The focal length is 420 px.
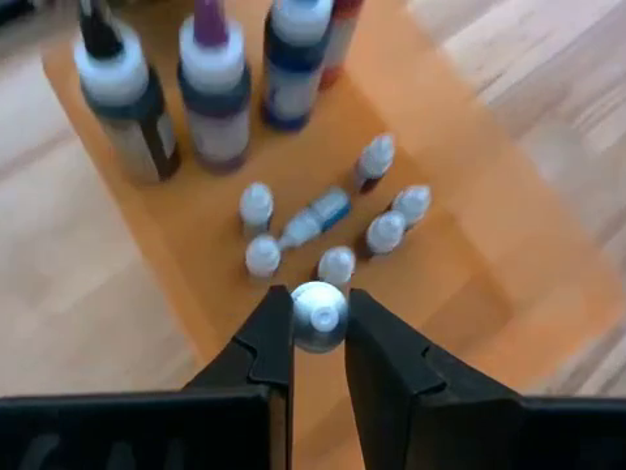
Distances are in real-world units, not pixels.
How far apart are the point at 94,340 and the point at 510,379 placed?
237 mm

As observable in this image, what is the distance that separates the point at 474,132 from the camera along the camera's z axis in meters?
0.300

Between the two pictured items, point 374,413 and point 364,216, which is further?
point 364,216

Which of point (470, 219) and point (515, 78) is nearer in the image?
point (470, 219)

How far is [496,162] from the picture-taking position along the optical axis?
0.969ft

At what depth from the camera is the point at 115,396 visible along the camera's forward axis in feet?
0.114

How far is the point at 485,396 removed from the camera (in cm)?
5.9

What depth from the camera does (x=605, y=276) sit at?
282 millimetres

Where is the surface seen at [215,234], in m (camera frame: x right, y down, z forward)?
(-0.058, 0.000, 0.247)

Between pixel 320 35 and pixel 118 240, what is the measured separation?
0.156 metres

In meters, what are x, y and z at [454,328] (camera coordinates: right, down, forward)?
(0.083, 0.055, 0.254)

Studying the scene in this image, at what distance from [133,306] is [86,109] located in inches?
5.11

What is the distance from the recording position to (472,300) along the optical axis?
261 millimetres

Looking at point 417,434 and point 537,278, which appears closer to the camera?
point 417,434

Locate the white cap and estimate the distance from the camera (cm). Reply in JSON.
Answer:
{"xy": [324, 313], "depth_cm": 9.8}

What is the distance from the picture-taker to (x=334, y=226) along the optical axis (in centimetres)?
26.1

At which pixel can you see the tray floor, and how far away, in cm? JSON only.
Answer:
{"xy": [484, 276], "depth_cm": 26.7}

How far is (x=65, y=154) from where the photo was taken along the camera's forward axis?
0.248 meters

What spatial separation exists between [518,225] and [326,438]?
0.181 m
